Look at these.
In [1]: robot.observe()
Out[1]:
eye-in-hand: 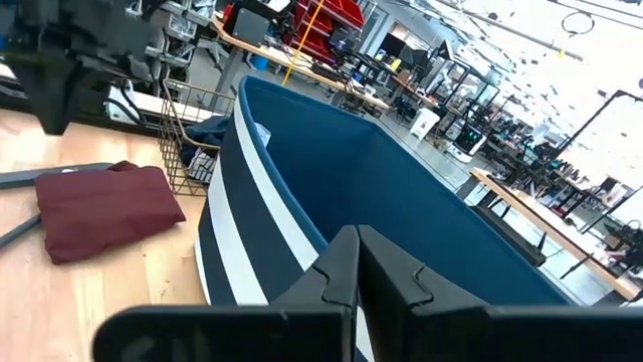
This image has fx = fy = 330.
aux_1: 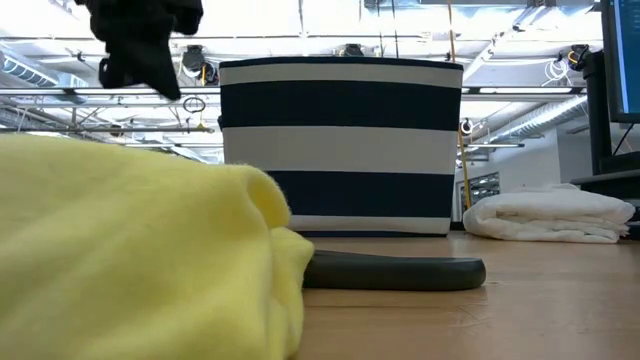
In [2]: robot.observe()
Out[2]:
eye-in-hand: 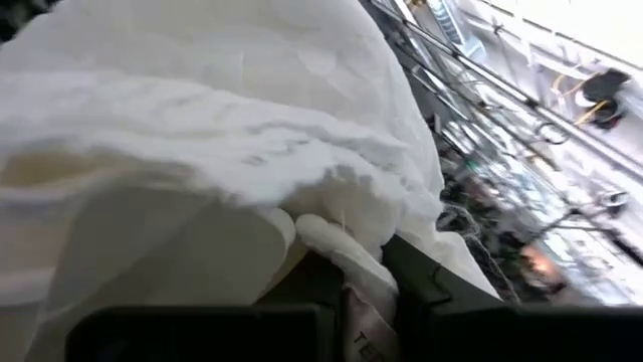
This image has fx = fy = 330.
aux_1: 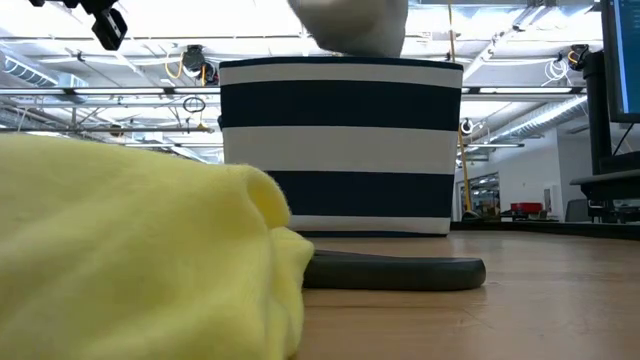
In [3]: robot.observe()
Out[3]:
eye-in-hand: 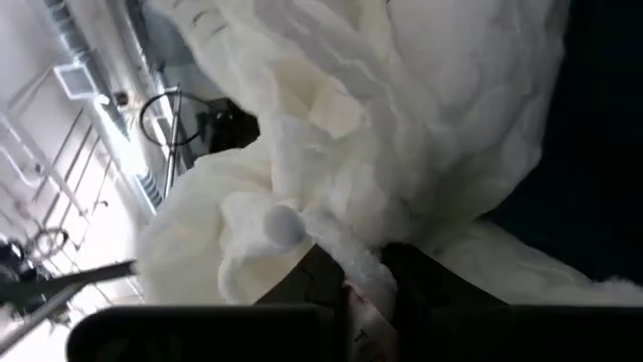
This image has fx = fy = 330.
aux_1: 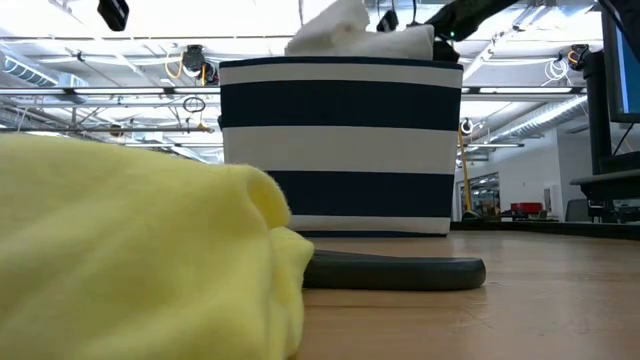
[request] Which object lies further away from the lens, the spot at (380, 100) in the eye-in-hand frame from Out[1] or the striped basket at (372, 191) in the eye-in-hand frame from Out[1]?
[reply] The spot at (380, 100) in the eye-in-hand frame from Out[1]
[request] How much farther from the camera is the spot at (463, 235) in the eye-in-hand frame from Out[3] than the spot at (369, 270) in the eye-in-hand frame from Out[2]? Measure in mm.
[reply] 42 mm
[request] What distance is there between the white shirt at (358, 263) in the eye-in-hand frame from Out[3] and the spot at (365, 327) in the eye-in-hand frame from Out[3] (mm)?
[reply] 13 mm
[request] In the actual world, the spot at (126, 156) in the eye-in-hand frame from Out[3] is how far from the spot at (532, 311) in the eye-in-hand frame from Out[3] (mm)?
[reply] 4180 mm
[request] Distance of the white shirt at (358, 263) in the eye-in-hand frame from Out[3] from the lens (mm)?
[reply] 73 mm
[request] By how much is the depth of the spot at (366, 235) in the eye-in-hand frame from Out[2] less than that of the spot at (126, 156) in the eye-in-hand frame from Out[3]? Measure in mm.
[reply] 3484 mm
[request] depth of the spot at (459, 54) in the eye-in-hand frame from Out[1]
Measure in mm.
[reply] 5568 mm
